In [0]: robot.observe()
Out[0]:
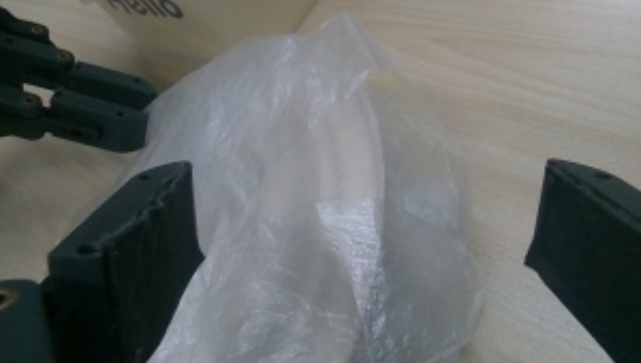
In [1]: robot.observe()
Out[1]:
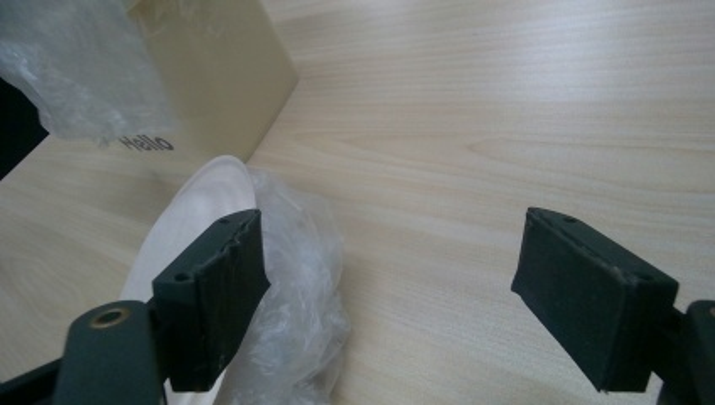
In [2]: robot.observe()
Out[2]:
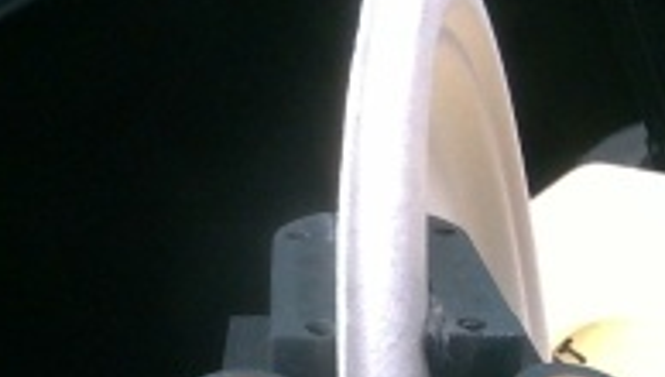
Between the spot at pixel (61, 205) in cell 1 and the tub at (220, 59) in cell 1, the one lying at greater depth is the spot at pixel (61, 205) in cell 1.
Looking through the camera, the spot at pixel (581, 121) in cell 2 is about 167.6 cm away.
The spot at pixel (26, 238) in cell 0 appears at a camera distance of 26.3 cm.
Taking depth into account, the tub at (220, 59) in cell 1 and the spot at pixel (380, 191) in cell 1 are 16.1 cm apart.
